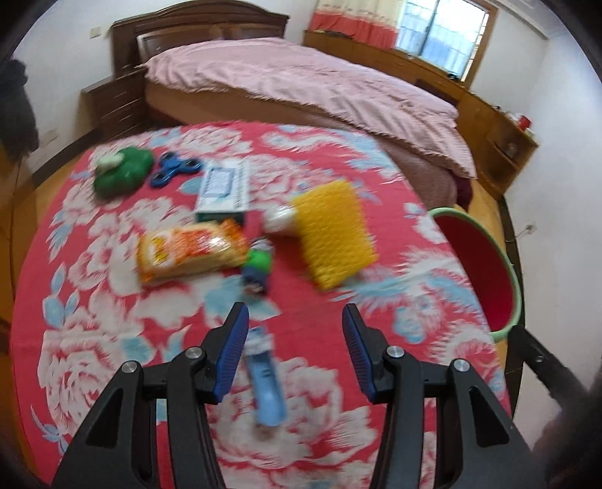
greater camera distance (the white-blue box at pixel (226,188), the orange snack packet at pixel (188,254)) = The white-blue box
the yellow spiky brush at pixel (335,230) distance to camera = 0.19 m
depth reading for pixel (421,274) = 0.22 m
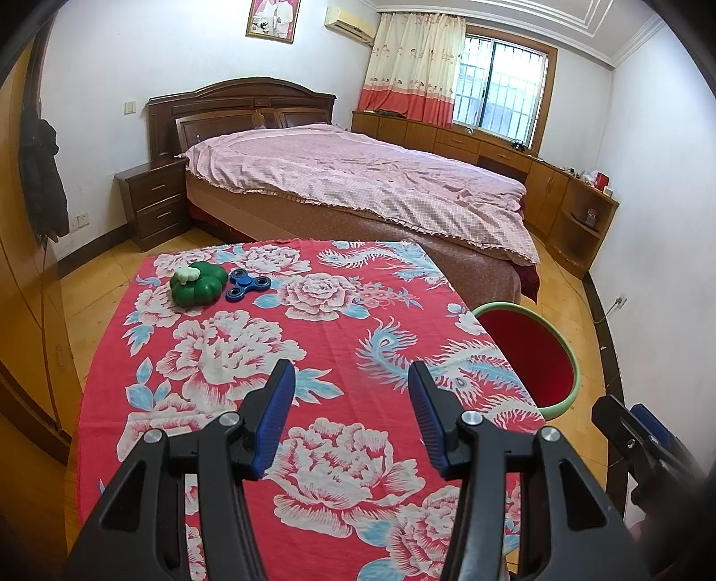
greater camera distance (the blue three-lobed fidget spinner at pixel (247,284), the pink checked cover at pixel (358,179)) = The pink checked cover
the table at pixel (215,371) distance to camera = 0.27 m
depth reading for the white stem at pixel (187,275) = 0.33 m
